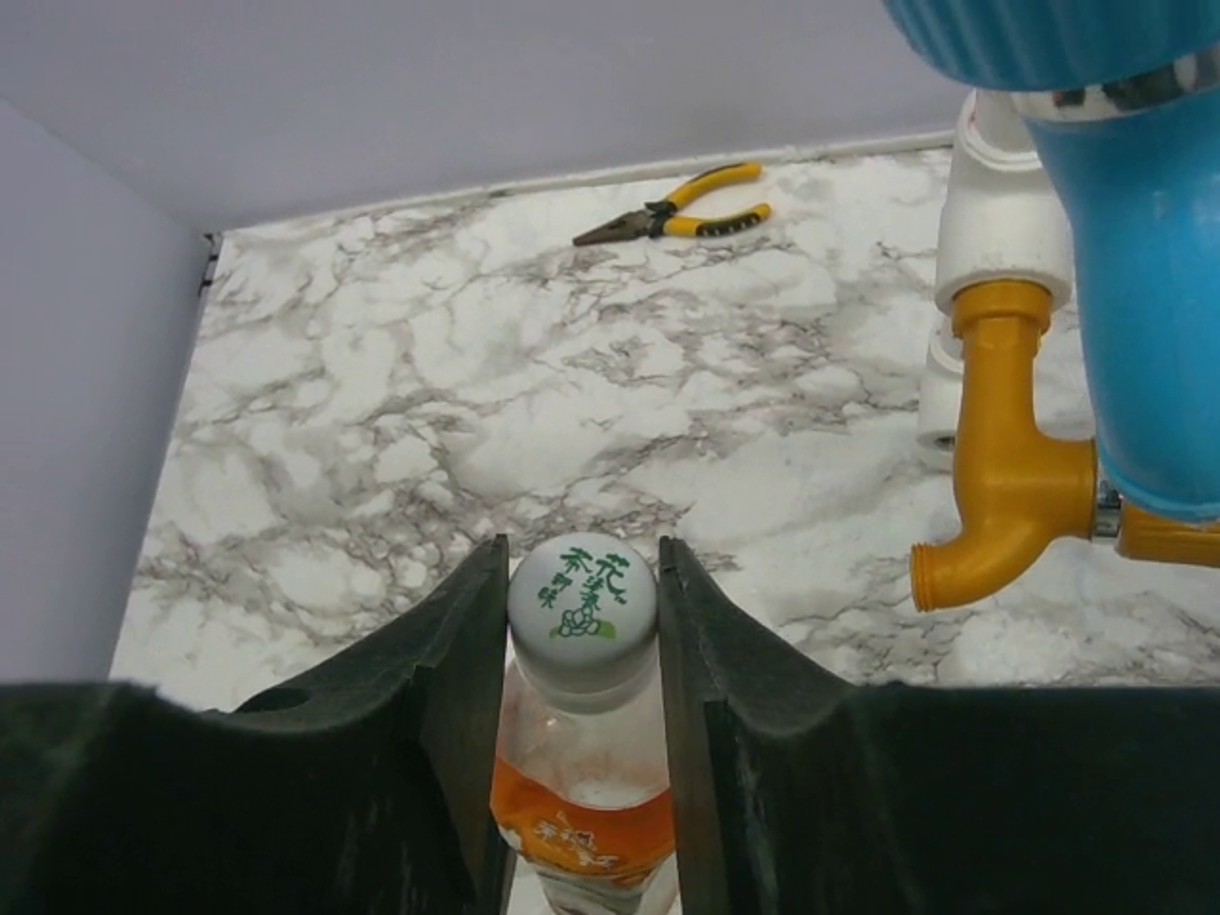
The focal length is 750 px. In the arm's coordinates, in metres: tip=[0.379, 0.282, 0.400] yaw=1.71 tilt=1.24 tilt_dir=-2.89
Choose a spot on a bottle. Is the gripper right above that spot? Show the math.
Bottle: at (582, 809)
Where the gripper would land: (586, 560)
Gap right in the image ≈ -0.014 m
Gap up in the image ≈ -0.048 m
Image right, in the arm's axes = (cos(yaw), sin(yaw)) = (cos(1.71), sin(1.71)) = (-0.139, 0.990)
Image up, in the arm's axes = (-sin(yaw), cos(yaw)) = (-0.990, -0.139)
Move = gap right · image right + gap up · image up = -0.014 · (-0.139, 0.990) + (-0.048) · (-0.990, -0.139) = (0.049, -0.007) m
New position = tip + move = (0.379, 0.282) + (0.049, -0.007) = (0.428, 0.275) m
Distance to move = √(0.049² + (-0.007)²) = 0.049 m
Lined up (within 0.02 m)? 0.049 ≥ 0.02, so no
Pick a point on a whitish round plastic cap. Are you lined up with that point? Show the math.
Whitish round plastic cap: at (582, 591)
Where the gripper would land: (586, 560)
Gap right in the image ≈ 0.003 m
Gap up in the image ≈ -0.007 m
Image right, in the arm's axes = (cos(yaw), sin(yaw)) = (cos(1.71), sin(1.71)) = (-0.139, 0.990)
Image up, in the arm's axes = (-sin(yaw), cos(yaw)) = (-0.990, -0.139)
Move = gap right · image right + gap up · image up = 0.003 · (-0.139, 0.990) + (-0.007) · (-0.990, -0.139) = (0.007, 0.004) m
New position = tip + move = (0.379, 0.282) + (0.007, 0.004) = (0.386, 0.286) m
Distance to move = √(0.007² + 0.004²) = 0.008 m
Lined up (within 0.02 m)? 0.008 < 0.02, so yes
